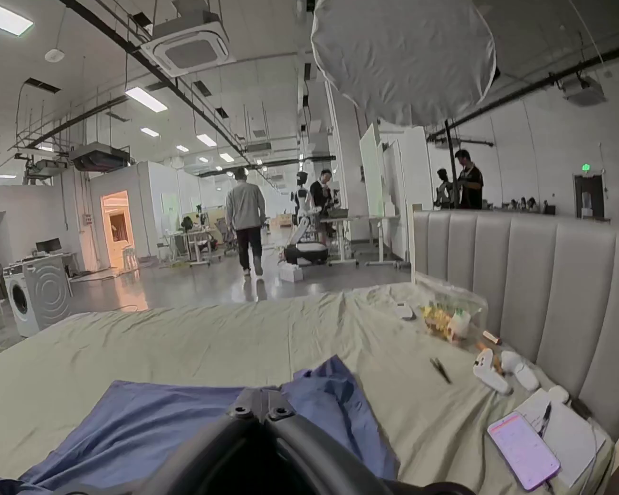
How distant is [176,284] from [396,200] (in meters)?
3.727

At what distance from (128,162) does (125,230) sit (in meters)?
2.068

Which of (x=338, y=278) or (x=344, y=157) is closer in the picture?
(x=338, y=278)

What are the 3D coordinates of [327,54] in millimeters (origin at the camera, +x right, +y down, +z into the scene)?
(124, -936, 1113)

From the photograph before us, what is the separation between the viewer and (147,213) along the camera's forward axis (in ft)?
21.258

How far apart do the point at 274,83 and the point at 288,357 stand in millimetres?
8170

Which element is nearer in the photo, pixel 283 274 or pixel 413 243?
pixel 413 243

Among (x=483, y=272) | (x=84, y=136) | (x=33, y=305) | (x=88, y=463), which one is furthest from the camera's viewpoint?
(x=84, y=136)

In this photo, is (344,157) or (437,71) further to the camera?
(344,157)

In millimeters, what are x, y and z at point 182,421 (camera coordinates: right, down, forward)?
(-242, 346, 416)

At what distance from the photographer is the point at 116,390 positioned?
0.489 metres

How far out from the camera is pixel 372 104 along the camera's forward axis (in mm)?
1254

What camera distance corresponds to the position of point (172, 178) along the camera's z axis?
7.296 meters

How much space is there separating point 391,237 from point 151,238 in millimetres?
6026

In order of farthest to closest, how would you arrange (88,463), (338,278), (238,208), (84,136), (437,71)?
(84,136), (238,208), (338,278), (437,71), (88,463)

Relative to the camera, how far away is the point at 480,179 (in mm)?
3580

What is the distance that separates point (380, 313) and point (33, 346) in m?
1.501

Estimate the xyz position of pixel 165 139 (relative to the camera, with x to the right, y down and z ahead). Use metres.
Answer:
(-4.241, -3.461, 7.061)

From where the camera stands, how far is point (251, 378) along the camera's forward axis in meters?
0.593

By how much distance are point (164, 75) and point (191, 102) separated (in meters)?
1.366

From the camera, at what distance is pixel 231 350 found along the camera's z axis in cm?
74.2

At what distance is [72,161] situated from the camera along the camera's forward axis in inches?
195.42

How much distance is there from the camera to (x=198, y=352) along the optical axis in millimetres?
727
